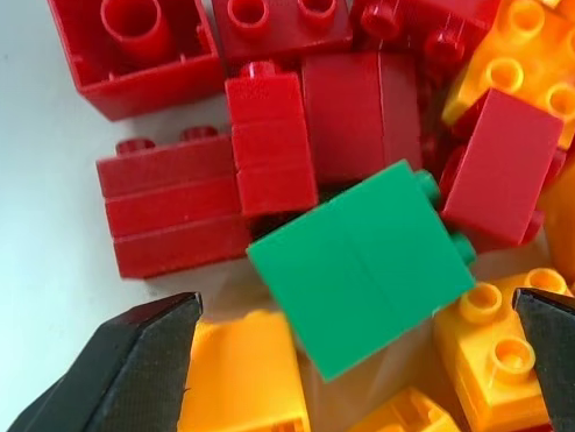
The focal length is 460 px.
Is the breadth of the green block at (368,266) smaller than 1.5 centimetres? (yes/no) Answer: No.
